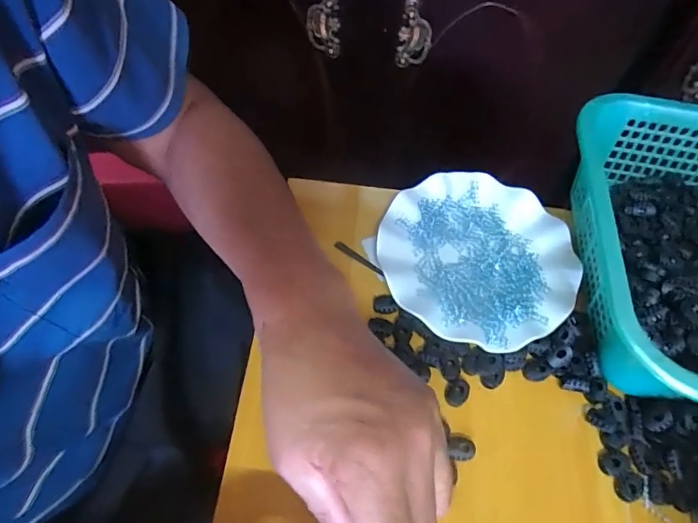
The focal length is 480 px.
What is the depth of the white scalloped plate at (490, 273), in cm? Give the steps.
Edges: (375, 263), (581, 263)
Actual size: about 19.3 cm
Apparent size = 581 - 375 = 206 px
Distance from the camera = focal length * actual size / apparent size = 480 * 19.3 / 206 = 45.0 cm
